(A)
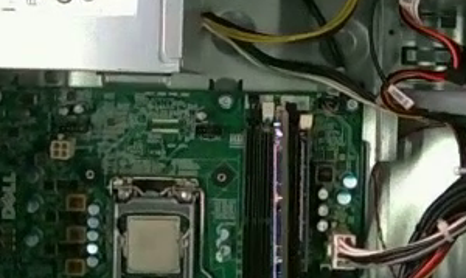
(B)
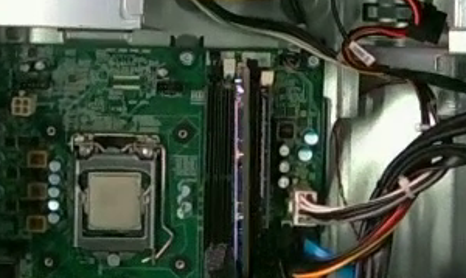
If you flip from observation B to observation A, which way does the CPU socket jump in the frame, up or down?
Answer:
down
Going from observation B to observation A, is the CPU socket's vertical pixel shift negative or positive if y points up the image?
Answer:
negative
